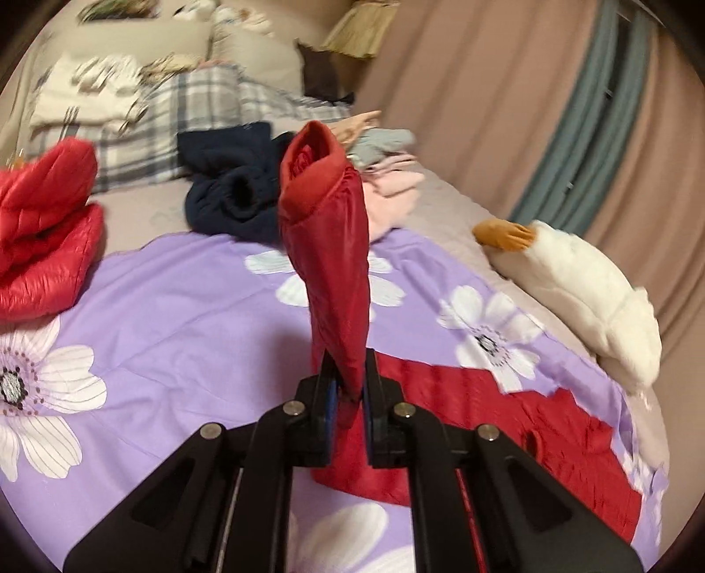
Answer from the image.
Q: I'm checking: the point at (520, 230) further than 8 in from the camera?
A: yep
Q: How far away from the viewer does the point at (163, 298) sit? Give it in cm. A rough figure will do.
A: The depth of the point at (163, 298) is 26 cm.
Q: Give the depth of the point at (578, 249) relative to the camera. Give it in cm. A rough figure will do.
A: The point at (578, 249) has a depth from the camera of 43 cm.
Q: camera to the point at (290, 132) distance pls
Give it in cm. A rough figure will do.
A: The distance from the camera to the point at (290, 132) is 41 cm.
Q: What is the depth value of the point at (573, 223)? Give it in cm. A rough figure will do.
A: The estimated depth of the point at (573, 223) from the camera is 87 cm.
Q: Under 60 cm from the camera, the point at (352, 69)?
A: nope
